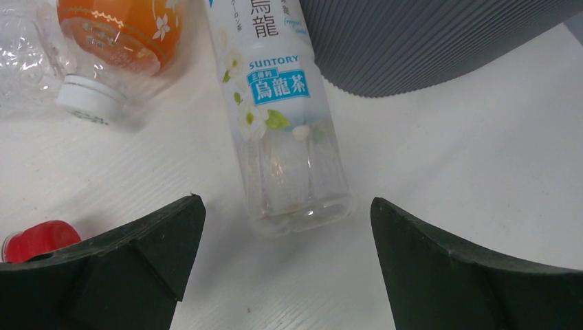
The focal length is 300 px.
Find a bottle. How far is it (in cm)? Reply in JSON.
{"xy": [270, 77], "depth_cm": 16.0}
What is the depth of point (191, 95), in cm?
21.4
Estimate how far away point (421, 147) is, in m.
0.241
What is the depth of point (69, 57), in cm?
16.9
